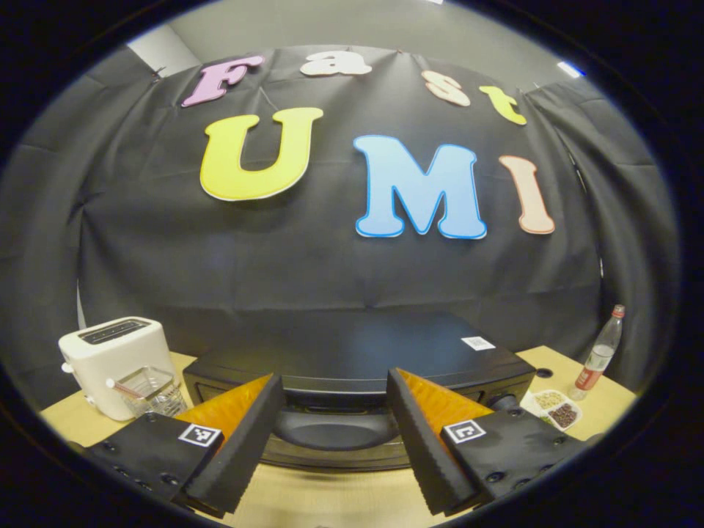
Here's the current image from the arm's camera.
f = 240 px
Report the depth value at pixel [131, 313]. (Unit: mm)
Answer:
Roughly 449 millimeters from the viewpoint.
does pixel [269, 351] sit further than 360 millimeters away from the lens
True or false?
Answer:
false
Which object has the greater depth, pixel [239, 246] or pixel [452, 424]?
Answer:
Pixel [239, 246], by depth.
